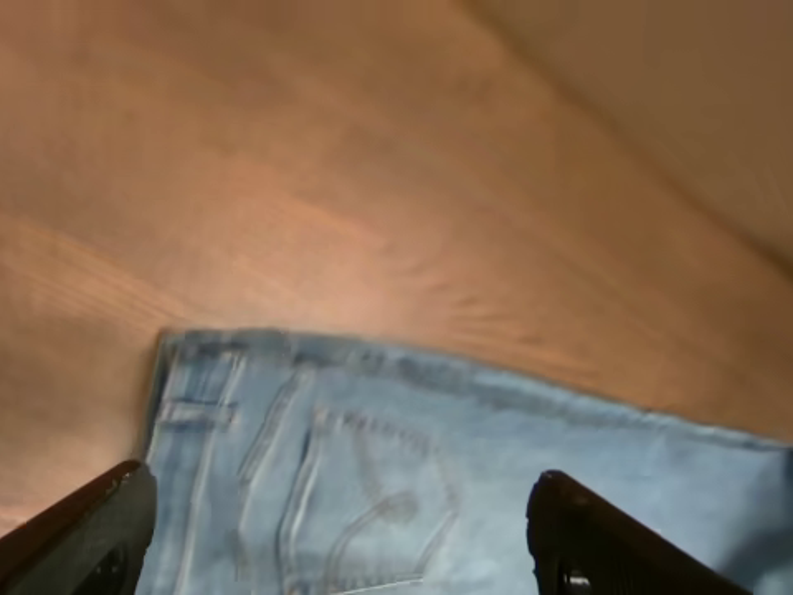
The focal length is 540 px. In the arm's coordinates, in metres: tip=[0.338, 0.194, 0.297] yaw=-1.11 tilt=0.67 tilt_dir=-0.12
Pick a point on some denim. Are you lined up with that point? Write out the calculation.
Denim: pixel (349, 455)
Where the gripper would land if lowered vertically: (170, 378)
Error right in the picture ≈ 0.140 m
Error up in the picture ≈ -0.064 m
Picture right, in the arm's axes = (cos(yaw), sin(yaw)) = (cos(-1.11), sin(-1.11)) = (0.445, -0.896)
Picture up, in the arm's axes = (-sin(yaw), cos(yaw)) = (0.896, 0.445)
Move = error right × picture right + error up × picture up = 0.140 × (0.445, -0.896) + (-0.064) × (0.896, 0.445) = (0.005, -0.154) m
Target = tip + move = (0.338, 0.194) + (0.005, -0.154) = (0.343, 0.040) m
Length of the move = √(0.005² + (-0.154)²) = 0.154 m
Lined up (within 0.02 m)? 0.154 ≥ 0.02, so no
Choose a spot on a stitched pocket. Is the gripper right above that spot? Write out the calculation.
Stitched pocket: pixel (370, 513)
Where the gripper would land if lowered vertically: (170, 378)
Error right in the picture ≈ 0.159 m
Error up in the picture ≈ -0.111 m
Picture right, in the arm's axes = (cos(yaw), sin(yaw)) = (cos(-1.11), sin(-1.11)) = (0.445, -0.896)
Picture up, in the arm's axes = (-sin(yaw), cos(yaw)) = (0.896, 0.445)
Move = error right × picture right + error up × picture up = 0.159 × (0.445, -0.896) + (-0.111) × (0.896, 0.445) = (-0.029, -0.192) m
Target = tip + move = (0.338, 0.194) + (-0.029, -0.192) = (0.309, 0.002) m
Length of the move = √((-0.029)² + (-0.192)²) = 0.194 m
Lined up (within 0.02 m)? 0.194 ≥ 0.02, so no
